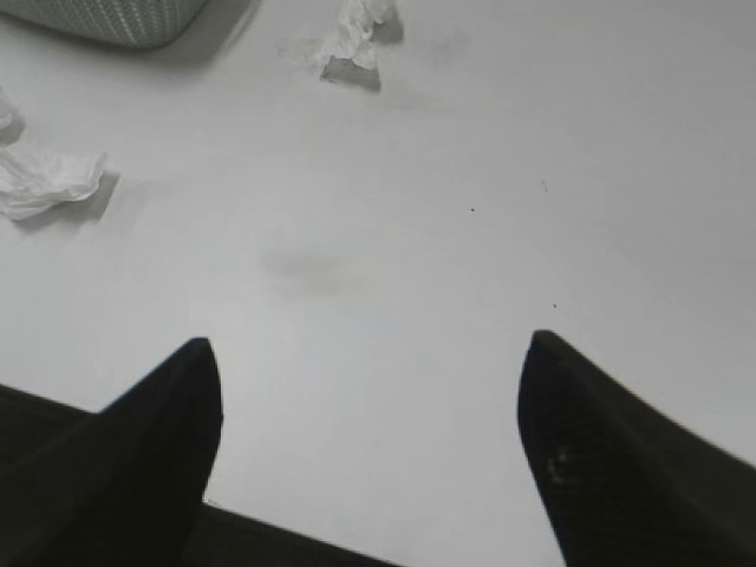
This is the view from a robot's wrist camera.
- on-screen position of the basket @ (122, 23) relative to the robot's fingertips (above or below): above
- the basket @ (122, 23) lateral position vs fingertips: left 16 centimeters
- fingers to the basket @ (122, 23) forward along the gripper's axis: 33 centimeters
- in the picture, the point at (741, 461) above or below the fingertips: below
